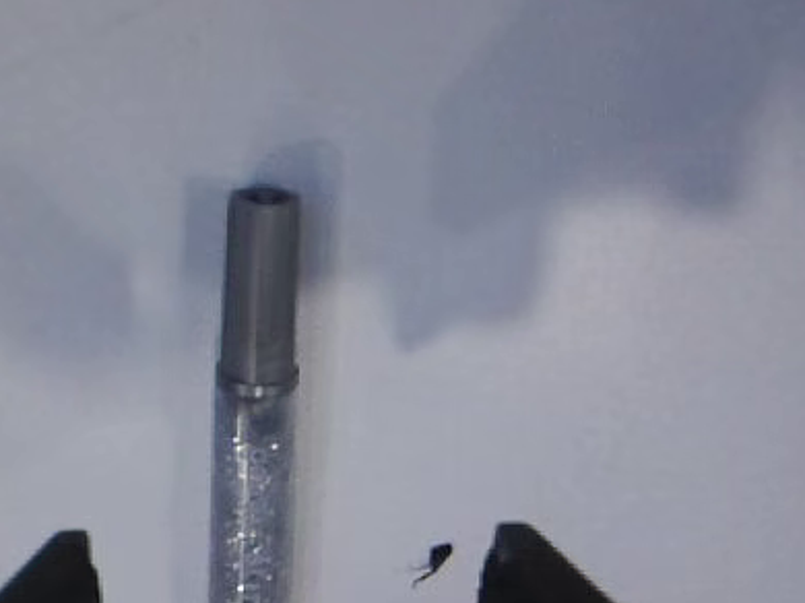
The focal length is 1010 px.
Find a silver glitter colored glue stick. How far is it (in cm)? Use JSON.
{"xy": [254, 504], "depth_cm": 17.5}
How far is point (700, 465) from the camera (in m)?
0.174
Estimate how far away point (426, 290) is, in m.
0.168
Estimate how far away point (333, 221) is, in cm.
16.5
